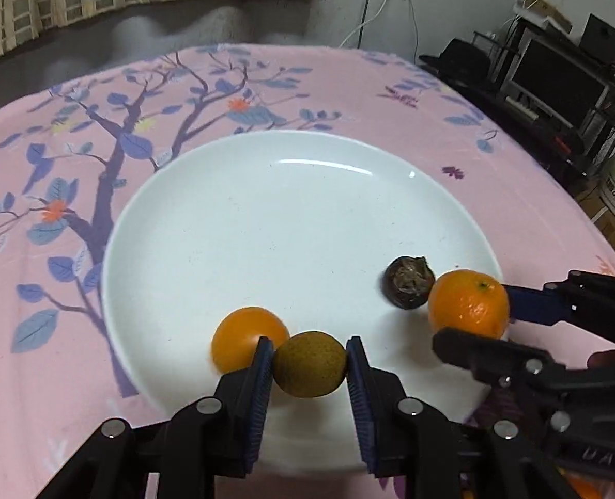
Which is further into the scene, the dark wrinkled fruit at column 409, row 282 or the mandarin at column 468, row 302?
the dark wrinkled fruit
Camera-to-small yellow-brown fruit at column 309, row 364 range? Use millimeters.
106 mm
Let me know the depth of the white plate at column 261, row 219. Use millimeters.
230 mm
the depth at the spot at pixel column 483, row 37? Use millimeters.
1017 mm
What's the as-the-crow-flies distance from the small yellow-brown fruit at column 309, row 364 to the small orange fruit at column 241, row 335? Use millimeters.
44 mm
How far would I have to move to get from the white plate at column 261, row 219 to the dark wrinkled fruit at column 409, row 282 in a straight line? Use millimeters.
112 mm
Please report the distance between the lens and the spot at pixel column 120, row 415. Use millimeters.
132 mm
